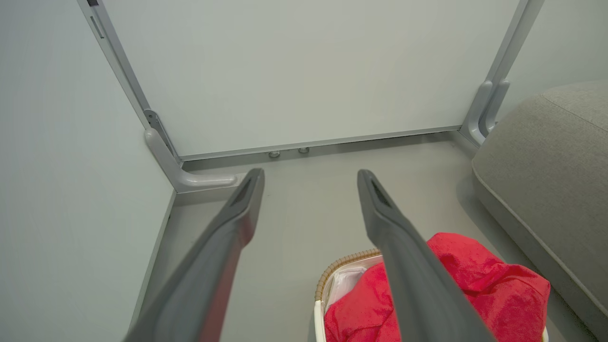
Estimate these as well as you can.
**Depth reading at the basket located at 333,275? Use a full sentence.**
From the lens, the basket located at 333,275 is about 36.2 cm away.

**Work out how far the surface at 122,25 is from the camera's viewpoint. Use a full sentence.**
Measured from the camera, the surface at 122,25 is 44.0 cm away.

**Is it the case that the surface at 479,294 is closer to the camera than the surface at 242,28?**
yes

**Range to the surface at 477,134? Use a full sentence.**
The camera is separated from the surface at 477,134 by 74.3 cm.

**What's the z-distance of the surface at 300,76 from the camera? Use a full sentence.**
The z-distance from the camera to the surface at 300,76 is 57.7 cm.

